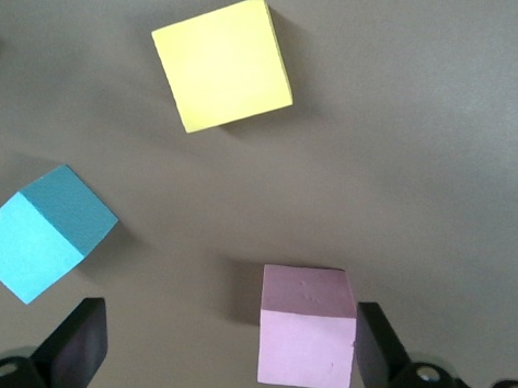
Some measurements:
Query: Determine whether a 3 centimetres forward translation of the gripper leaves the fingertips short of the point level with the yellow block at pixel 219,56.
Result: Yes
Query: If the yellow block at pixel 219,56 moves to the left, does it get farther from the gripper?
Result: Yes
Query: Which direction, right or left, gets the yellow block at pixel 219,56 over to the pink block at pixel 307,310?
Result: right
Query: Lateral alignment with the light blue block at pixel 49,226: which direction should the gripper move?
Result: left
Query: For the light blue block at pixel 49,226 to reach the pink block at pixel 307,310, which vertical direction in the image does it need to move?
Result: down
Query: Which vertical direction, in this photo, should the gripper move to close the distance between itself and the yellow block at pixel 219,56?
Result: up
